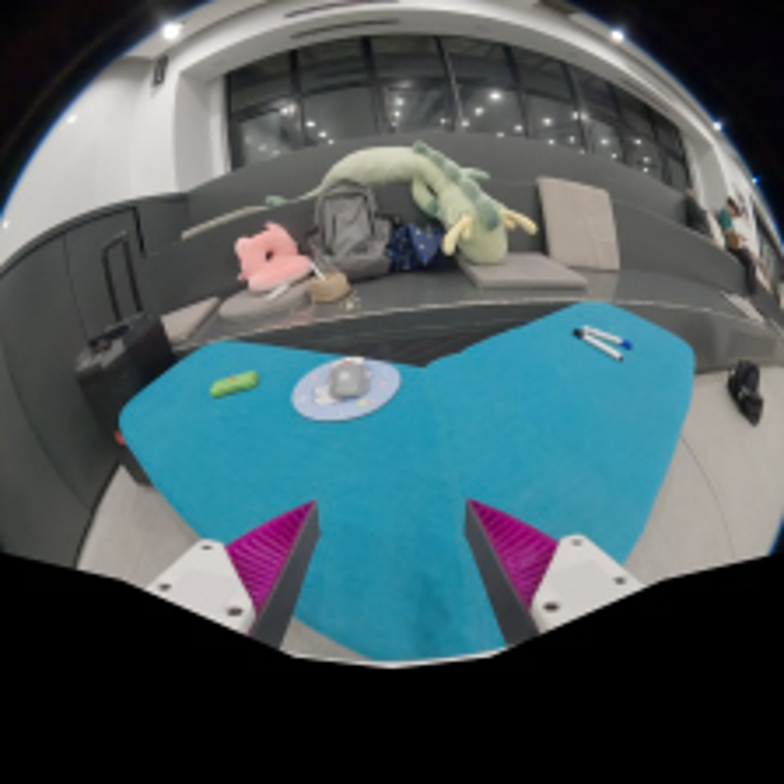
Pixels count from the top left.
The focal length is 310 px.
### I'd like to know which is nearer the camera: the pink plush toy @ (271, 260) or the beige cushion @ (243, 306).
the beige cushion

